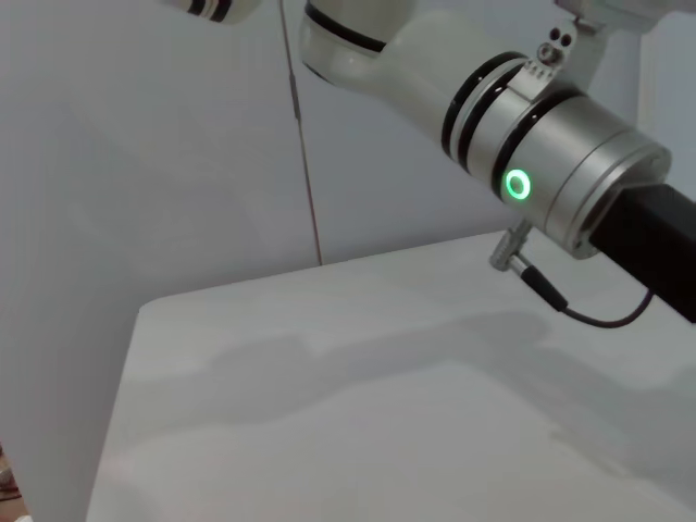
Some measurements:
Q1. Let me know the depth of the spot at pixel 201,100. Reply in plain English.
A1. Around 57.7 centimeters.

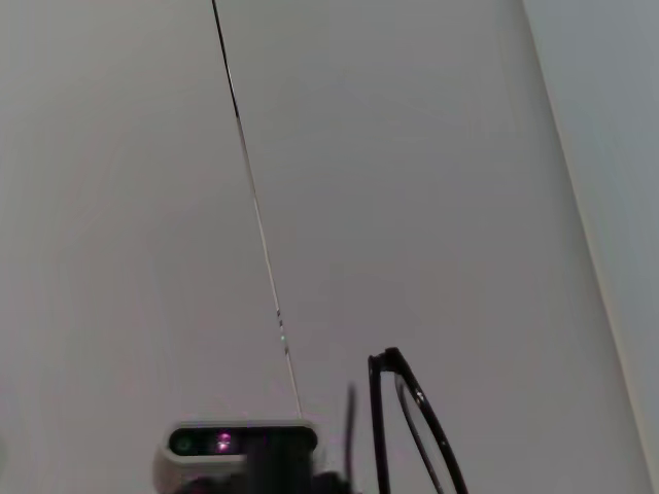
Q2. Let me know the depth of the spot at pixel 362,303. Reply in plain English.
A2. Around 66.2 centimeters.

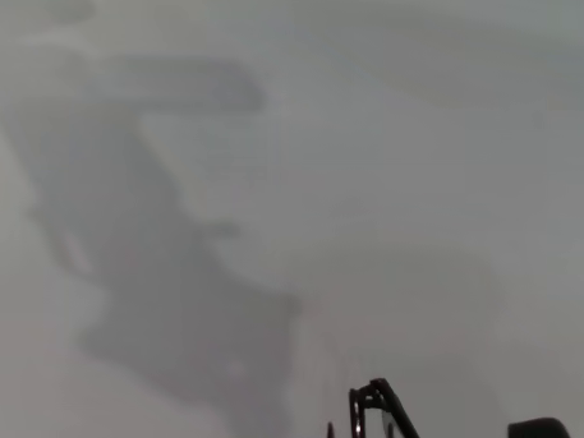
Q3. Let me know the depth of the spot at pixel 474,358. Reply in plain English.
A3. Around 32.3 centimeters.

